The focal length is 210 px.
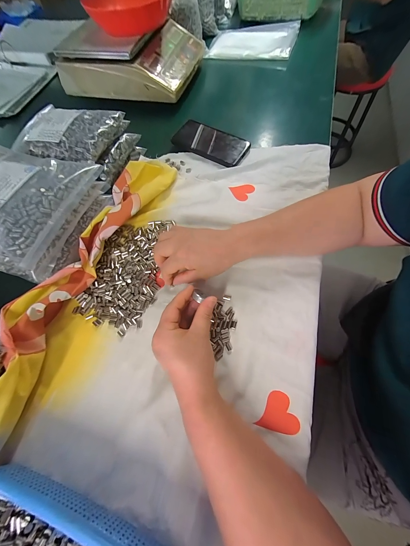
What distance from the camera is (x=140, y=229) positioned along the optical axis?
0.381 metres

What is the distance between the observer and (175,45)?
1.794ft

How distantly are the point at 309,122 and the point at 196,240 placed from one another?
0.435 m

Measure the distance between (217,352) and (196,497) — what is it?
14.1cm

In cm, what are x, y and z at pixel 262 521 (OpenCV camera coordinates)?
(4.5, 19.1, 16.8)

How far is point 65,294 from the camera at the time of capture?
0.985ft

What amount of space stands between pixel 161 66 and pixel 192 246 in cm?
52.4

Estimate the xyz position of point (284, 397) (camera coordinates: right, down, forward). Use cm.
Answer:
(9.5, 14.9, 25.8)

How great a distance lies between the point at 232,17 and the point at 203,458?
124.2cm

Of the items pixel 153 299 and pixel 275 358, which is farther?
pixel 153 299

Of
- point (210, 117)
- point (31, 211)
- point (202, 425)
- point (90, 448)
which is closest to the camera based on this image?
point (202, 425)

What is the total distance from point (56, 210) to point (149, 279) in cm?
16.1

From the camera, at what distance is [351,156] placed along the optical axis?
1459 mm

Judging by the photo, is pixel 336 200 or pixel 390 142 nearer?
pixel 336 200

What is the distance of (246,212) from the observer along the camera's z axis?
0.379 metres

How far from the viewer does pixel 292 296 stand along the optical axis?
0.308 meters

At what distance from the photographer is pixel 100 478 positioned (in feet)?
0.785

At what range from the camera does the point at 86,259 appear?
333 mm

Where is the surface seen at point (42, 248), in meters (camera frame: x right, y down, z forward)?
(-0.223, -0.034, 0.291)

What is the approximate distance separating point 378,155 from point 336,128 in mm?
384

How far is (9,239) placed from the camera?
266mm

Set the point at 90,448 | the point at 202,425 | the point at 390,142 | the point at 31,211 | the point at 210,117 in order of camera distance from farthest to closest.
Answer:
the point at 390,142, the point at 210,117, the point at 31,211, the point at 90,448, the point at 202,425

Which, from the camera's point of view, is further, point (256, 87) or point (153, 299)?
point (256, 87)
